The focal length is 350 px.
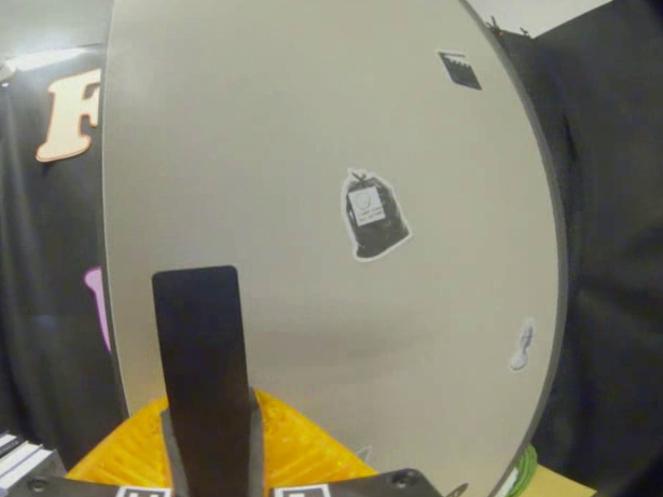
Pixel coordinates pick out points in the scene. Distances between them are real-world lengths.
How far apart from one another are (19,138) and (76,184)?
261 millimetres

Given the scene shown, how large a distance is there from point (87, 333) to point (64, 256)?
211 mm

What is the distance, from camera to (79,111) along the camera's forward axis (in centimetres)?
63.4

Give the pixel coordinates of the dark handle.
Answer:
(201,388)

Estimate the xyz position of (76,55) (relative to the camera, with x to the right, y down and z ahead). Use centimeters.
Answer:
(-67.6, -66.7, 67.3)

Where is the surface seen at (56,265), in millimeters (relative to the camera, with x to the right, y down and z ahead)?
(-597, 45, 607)

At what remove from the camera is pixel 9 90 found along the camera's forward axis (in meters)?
0.595

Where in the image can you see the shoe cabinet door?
(326,205)

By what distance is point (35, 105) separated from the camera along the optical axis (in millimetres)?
622

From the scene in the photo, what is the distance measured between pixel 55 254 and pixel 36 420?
0.489m

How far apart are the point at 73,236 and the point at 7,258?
0.192 metres

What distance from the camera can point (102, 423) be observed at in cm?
59.2

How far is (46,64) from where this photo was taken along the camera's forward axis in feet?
2.103

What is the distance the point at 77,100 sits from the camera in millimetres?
638

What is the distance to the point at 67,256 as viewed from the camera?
61.9 centimetres

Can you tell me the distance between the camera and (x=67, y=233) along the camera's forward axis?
625 mm
